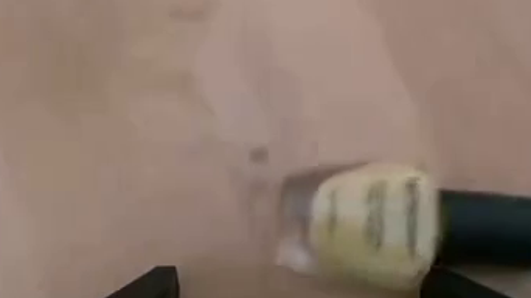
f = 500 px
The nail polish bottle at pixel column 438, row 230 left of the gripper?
nope

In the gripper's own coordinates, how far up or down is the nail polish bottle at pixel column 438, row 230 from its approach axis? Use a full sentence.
For the arm to point straight at the nail polish bottle at pixel column 438, row 230, its up/down shift in the gripper's own frame is 1.5 cm up.

